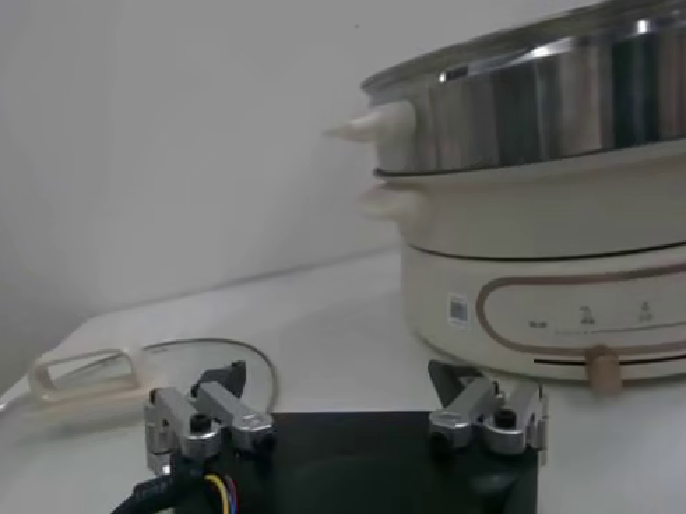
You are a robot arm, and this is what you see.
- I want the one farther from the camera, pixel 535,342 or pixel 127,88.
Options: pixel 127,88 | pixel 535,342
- pixel 127,88
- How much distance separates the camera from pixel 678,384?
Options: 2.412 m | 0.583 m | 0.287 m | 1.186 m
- 0.287 m
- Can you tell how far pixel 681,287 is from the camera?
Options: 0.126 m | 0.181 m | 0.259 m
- 0.259 m
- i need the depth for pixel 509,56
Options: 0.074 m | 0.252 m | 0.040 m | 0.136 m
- 0.252 m
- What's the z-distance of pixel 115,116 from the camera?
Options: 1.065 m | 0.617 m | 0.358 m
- 0.617 m
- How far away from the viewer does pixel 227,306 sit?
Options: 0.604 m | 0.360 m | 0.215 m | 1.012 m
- 0.604 m
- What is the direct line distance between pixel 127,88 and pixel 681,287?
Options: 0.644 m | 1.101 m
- 0.644 m
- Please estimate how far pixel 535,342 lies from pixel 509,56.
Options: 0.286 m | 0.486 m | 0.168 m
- 0.168 m
